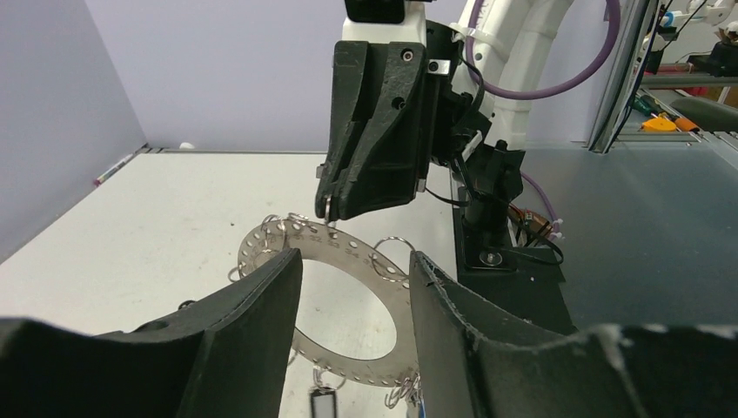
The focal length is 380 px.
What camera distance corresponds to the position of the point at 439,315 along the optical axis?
0.086 m

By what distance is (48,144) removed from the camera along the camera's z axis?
0.693m

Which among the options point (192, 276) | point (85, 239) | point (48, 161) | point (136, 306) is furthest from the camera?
point (48, 161)

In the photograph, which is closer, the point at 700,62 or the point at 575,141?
the point at 575,141

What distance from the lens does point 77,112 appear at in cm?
74.7

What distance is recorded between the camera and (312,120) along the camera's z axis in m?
0.843

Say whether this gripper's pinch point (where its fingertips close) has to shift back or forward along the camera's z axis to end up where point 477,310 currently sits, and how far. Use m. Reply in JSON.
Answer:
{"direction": "back", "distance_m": 0.063}

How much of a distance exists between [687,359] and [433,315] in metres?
0.063

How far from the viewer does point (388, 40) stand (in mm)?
243

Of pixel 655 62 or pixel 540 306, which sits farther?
pixel 655 62

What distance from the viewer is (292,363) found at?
1.372 feet

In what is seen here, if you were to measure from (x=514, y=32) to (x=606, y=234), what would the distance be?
0.351 metres

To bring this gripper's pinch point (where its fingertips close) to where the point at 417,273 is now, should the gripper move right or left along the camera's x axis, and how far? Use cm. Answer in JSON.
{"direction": "right", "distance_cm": 2.1}

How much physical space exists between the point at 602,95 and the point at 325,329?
26.11 inches

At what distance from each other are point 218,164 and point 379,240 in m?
0.437

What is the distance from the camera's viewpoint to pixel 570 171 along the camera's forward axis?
70.1 centimetres

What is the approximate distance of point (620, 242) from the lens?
54.4 centimetres

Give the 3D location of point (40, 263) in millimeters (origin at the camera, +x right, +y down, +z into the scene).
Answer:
(-510, 77, 581)

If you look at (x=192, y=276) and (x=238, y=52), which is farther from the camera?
(x=238, y=52)

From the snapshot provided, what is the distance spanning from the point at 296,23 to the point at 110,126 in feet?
1.579

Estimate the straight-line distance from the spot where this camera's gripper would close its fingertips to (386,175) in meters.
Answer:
0.090

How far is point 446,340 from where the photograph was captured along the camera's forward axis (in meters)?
0.076

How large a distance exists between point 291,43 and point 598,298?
0.686 meters

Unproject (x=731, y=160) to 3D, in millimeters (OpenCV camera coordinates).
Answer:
(685, -100, 701)

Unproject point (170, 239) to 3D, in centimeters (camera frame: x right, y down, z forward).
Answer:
(-32.1, 4.1, 61.1)

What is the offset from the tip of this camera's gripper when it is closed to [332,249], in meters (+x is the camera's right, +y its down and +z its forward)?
(-0.011, 0.000, 0.026)

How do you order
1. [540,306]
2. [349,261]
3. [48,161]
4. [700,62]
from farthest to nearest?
[700,62], [48,161], [540,306], [349,261]
